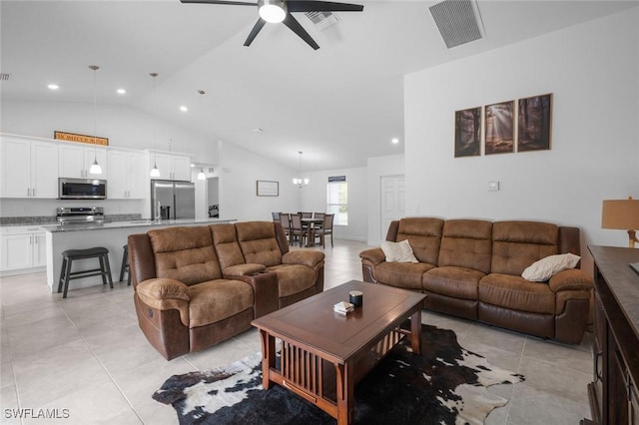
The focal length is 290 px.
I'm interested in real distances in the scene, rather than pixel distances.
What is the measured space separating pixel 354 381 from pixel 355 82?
13.5 feet

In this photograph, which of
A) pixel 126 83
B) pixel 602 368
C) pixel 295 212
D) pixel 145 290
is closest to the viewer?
pixel 602 368

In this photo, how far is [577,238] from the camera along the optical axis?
9.39 ft

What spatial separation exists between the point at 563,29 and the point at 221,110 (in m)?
5.71

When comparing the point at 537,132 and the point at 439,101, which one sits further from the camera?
the point at 439,101

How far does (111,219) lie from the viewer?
6.14 metres

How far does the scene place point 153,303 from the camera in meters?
2.18

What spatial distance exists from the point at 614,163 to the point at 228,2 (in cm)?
387

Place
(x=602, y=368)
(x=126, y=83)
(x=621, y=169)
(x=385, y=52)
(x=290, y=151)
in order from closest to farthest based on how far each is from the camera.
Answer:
1. (x=602, y=368)
2. (x=621, y=169)
3. (x=385, y=52)
4. (x=126, y=83)
5. (x=290, y=151)

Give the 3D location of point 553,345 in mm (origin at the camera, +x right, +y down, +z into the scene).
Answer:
(2005, 1141, 2455)

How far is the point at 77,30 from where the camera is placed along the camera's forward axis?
3174 millimetres

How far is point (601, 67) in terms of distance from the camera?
2.88 meters

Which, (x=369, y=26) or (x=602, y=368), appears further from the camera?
(x=369, y=26)

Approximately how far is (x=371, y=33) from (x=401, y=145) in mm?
3717

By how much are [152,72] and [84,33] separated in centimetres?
143

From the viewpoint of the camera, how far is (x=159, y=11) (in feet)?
9.87

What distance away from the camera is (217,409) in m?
1.69

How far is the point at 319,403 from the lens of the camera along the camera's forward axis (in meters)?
1.56

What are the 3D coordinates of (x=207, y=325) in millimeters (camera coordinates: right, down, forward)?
(-910, 918, 2322)

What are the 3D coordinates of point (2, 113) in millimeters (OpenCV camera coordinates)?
(-5554, -1740, 5023)

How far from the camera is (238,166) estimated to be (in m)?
8.47

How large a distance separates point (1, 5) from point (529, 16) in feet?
16.4

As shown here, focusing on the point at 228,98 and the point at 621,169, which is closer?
the point at 621,169
